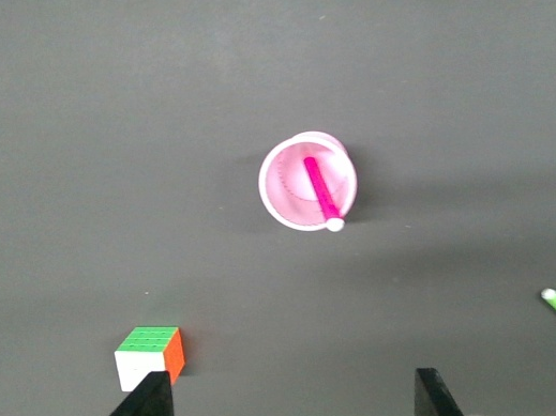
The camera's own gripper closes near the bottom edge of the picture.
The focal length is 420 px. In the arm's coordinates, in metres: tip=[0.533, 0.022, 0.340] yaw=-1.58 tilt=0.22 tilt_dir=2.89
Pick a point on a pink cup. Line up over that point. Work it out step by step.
Pink cup: at (290, 187)
Where the gripper would land: (323, 226)
Gap right in the picture ≈ -0.042 m
Gap up in the picture ≈ 0.024 m
Picture right, in the arm's axes = (cos(yaw), sin(yaw)) = (cos(-1.58), sin(-1.58)) = (-0.009, -1.000)
Picture up, in the arm's axes = (-sin(yaw), cos(yaw)) = (1.000, -0.009)
Move = gap right · picture right + gap up · picture up = -0.042 · (-0.009, -1.000) + 0.024 · (1.000, -0.009) = (0.024, 0.042) m
Target = tip + move = (0.533, 0.022) + (0.024, 0.042) = (0.557, 0.064) m
Distance to move = √(0.024² + 0.042²) = 0.048 m
Lined up before the move (within 0.02 m)? 0.048 ≥ 0.02, so no
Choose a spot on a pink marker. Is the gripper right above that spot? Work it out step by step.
Pink marker: at (331, 213)
Where the gripper would land: (323, 226)
Gap right in the picture ≈ 0.008 m
Gap up in the picture ≈ 0.016 m
Picture right, in the arm's axes = (cos(yaw), sin(yaw)) = (cos(-1.58), sin(-1.58)) = (-0.009, -1.000)
Picture up, in the arm's axes = (-sin(yaw), cos(yaw)) = (1.000, -0.009)
Move = gap right · picture right + gap up · picture up = 0.008 · (-0.009, -1.000) + 0.016 · (1.000, -0.009) = (0.016, -0.008) m
Target = tip + move = (0.533, 0.022) + (0.016, -0.008) = (0.549, 0.014) m
Distance to move = √(0.016² + (-0.008)²) = 0.018 m
Lined up (within 0.02 m)? 0.018 < 0.02, so yes
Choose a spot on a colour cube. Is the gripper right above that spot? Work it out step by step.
Colour cube: at (152, 348)
Where the gripper would land: (323, 226)
Gap right in the picture ≈ -0.219 m
Gap up in the picture ≈ -0.169 m
Picture right, in the arm's axes = (cos(yaw), sin(yaw)) = (cos(-1.58), sin(-1.58)) = (-0.009, -1.000)
Picture up, in the arm's axes = (-sin(yaw), cos(yaw)) = (1.000, -0.009)
Move = gap right · picture right + gap up · picture up = -0.219 · (-0.009, -1.000) + (-0.169) · (1.000, -0.009) = (-0.167, 0.221) m
Target = tip + move = (0.533, 0.022) + (-0.167, 0.221) = (0.366, 0.243) m
Distance to move = √((-0.167)² + 0.221²) = 0.277 m
Lined up (within 0.02 m)? 0.277 ≥ 0.02, so no
